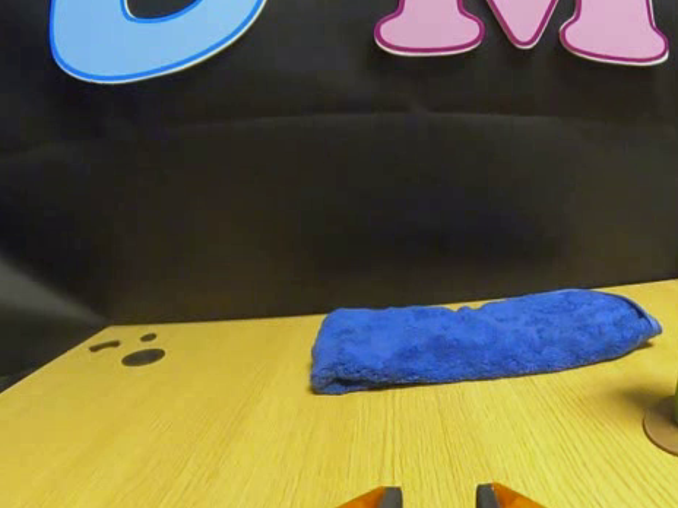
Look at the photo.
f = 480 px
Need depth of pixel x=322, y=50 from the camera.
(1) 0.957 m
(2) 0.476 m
2
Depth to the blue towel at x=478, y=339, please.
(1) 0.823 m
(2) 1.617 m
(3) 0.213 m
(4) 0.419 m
4
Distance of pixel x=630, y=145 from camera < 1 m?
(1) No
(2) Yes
2
